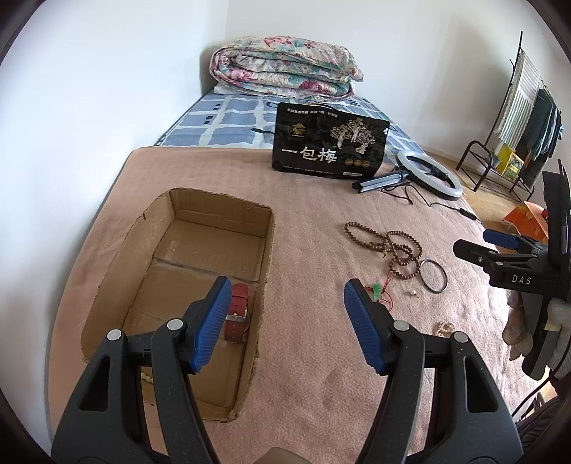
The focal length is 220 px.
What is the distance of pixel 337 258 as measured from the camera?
0.33 meters

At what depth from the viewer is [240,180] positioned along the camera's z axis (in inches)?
16.58

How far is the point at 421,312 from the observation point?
27.1 cm

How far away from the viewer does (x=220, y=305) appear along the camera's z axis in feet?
0.32

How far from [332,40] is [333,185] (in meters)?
1.30

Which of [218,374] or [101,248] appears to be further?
[101,248]

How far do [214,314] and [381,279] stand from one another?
28.5 centimetres

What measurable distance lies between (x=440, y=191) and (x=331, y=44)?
0.86 meters

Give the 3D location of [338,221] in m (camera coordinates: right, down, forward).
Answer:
(0.093, -0.006, 0.380)

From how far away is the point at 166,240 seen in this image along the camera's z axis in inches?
11.39

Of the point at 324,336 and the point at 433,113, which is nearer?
the point at 324,336

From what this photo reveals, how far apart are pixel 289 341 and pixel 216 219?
0.20 m

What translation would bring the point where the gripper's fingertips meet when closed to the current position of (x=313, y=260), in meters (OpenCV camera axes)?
(0.041, 0.017, 0.187)

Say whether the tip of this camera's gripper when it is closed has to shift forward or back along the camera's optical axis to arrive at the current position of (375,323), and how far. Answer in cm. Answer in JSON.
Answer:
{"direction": "back", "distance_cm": 5.3}

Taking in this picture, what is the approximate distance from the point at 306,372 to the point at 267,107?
0.86 meters

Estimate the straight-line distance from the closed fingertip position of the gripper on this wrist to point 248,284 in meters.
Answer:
0.15

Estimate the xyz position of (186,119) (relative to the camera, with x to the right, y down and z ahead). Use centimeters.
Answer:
(-35.6, -37.9, 66.8)

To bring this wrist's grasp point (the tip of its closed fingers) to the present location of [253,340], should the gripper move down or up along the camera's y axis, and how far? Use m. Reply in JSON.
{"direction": "down", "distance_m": 0.071}

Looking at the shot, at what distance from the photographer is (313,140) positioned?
0.41 meters

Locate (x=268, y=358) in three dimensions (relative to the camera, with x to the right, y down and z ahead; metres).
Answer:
(-0.019, 0.150, 0.215)

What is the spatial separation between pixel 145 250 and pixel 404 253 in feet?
1.36

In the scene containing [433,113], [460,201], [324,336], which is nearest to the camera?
[324,336]

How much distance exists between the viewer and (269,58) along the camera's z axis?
0.79 metres

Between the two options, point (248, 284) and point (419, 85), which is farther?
point (419, 85)

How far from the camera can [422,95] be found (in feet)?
4.28

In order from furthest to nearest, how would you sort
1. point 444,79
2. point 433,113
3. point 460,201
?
1. point 433,113
2. point 444,79
3. point 460,201

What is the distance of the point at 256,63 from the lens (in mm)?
803
